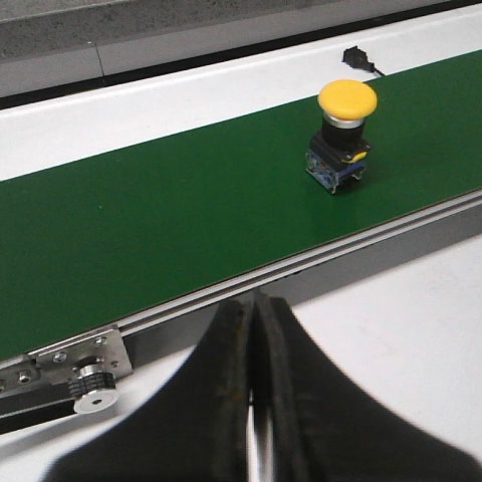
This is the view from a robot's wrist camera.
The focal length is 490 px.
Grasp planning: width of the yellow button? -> 3.6 cm
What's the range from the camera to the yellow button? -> 30.8 cm
